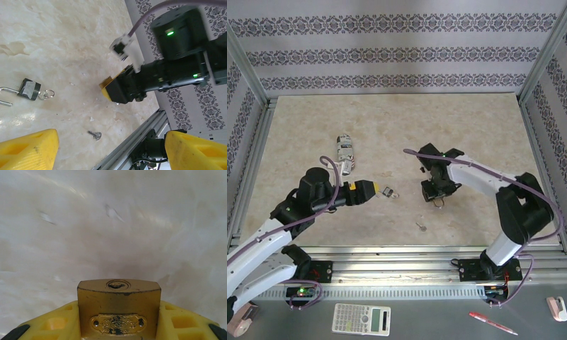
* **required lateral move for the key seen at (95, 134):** Left
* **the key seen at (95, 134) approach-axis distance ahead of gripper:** 183 mm
